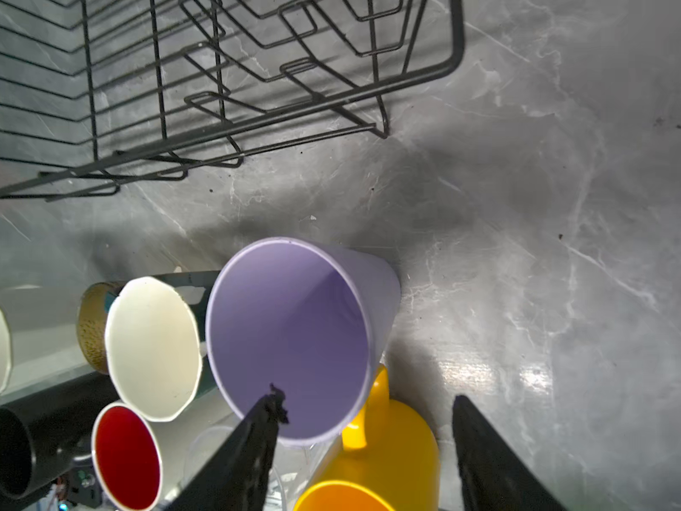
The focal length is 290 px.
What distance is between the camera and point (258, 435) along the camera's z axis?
0.244 feet

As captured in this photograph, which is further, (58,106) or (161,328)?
(58,106)

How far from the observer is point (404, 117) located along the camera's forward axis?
0.747ft

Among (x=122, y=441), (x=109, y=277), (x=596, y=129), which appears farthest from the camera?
(x=109, y=277)

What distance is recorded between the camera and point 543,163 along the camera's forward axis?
0.192 m

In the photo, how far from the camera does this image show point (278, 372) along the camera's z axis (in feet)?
0.533

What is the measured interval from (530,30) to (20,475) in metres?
0.539

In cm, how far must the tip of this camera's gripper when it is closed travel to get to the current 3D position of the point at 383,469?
9.9

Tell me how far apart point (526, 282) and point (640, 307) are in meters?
0.068

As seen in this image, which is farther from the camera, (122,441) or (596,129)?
(122,441)

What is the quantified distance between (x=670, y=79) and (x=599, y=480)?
255mm

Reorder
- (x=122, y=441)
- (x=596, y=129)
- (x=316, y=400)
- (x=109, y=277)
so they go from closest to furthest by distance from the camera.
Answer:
(x=316, y=400) → (x=596, y=129) → (x=122, y=441) → (x=109, y=277)

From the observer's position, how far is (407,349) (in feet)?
0.779

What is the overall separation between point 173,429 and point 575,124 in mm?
375

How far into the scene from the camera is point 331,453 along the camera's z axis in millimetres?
184

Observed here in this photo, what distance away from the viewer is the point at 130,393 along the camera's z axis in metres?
0.200

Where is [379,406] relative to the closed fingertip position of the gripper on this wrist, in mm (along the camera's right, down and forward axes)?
(24, 54, 113)

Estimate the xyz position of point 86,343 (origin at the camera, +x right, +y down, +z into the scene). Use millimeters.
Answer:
(-221, 71, 270)

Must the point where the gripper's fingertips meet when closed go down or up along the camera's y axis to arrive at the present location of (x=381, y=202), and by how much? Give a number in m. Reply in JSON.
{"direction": "up", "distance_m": 0.090}

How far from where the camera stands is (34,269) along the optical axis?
44.0 centimetres

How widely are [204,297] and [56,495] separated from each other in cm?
43.3

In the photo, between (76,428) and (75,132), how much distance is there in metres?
0.328

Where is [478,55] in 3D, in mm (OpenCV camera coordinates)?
(104, -142, 204)

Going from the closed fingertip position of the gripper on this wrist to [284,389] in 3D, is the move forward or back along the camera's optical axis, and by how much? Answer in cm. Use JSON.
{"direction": "forward", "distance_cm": 5.9}

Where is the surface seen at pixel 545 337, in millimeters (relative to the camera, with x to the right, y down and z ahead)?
(148, 56, 198)

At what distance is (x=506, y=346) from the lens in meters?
0.208
